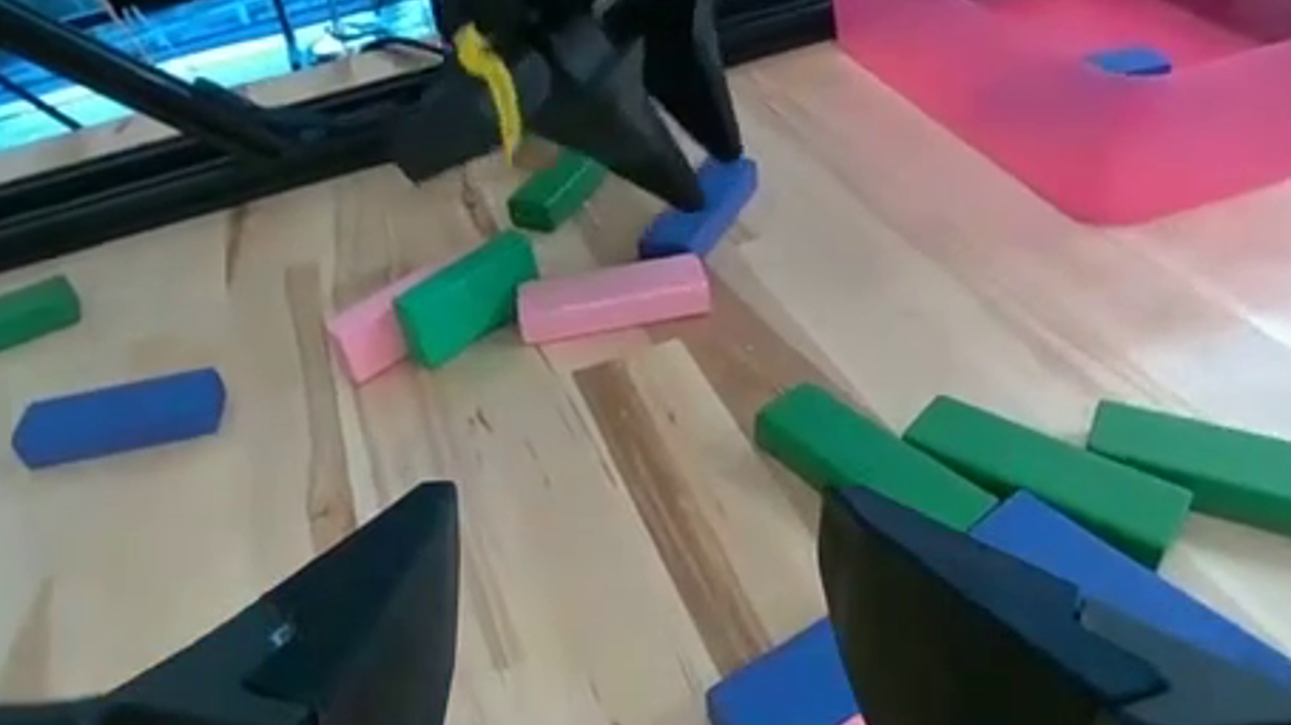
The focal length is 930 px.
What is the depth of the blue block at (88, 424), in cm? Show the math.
Physical size ≈ 8.1 cm
Opposite edges: (12, 440), (224, 398)
Apparent size = √((224 - 12)² + (440 - 398)²) = 216 px
Depth = focal length × physical size / apparent size = 930 × 8.1 / 216 = 34.9 cm
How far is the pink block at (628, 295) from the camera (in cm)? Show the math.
Physical size ≈ 7.4 cm
Opposite edges: (518, 315), (705, 282)
Apparent size = √((705 - 518)² + (315 - 282)²) = 190 px
Depth = focal length × physical size / apparent size = 930 × 7.4 / 190 = 36.2 cm
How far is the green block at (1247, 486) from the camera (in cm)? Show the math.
Physical size ≈ 2.5 cm
Opposite edges: (1240, 522), (1259, 436)
Apparent size = √((1259 - 1240)² + (522 - 436)²) = 88 px
Depth = focal length × physical size / apparent size = 930 × 2.5 / 88 = 26.4 cm
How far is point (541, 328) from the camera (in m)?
0.362
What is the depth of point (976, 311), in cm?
34.2
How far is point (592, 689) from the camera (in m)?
0.247
